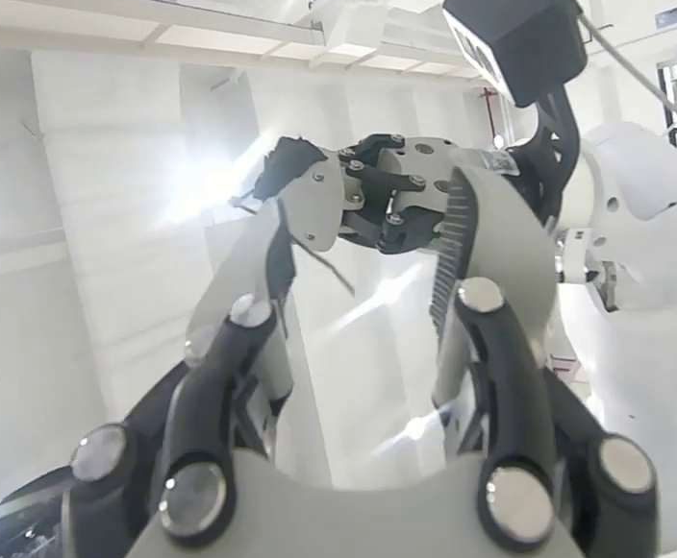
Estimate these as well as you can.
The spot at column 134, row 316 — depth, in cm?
572.2 cm

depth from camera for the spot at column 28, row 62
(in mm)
4393 mm

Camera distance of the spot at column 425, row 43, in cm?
607.7 cm

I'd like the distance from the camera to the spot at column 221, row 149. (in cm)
592.0 cm

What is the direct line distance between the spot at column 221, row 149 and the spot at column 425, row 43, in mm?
3530 mm

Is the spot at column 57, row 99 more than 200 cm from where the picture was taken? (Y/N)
Y

